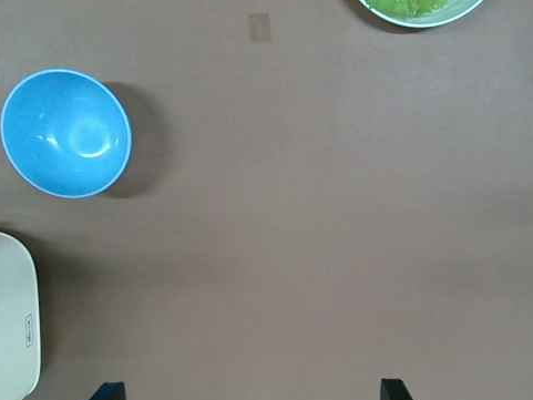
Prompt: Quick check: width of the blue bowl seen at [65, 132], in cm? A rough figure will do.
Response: Something like 13 centimetres.

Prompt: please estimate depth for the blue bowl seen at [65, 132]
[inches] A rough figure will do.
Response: Its depth is about 19 inches.

